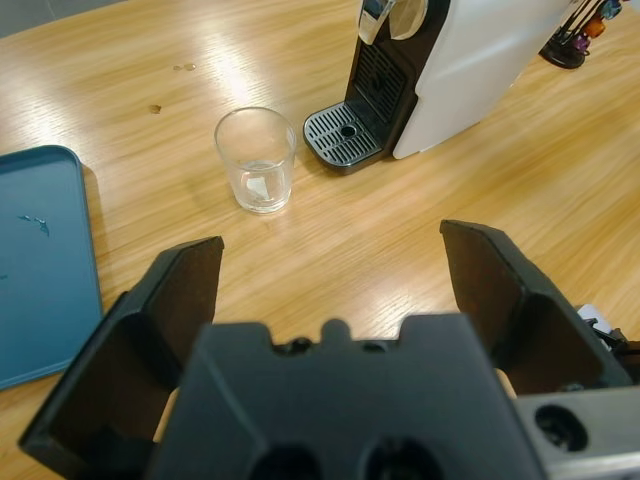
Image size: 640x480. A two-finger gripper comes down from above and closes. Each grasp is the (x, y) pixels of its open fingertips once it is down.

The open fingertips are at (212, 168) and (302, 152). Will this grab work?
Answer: Yes

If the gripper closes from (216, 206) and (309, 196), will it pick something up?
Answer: No

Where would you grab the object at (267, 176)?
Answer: [[209, 151], [300, 144]]

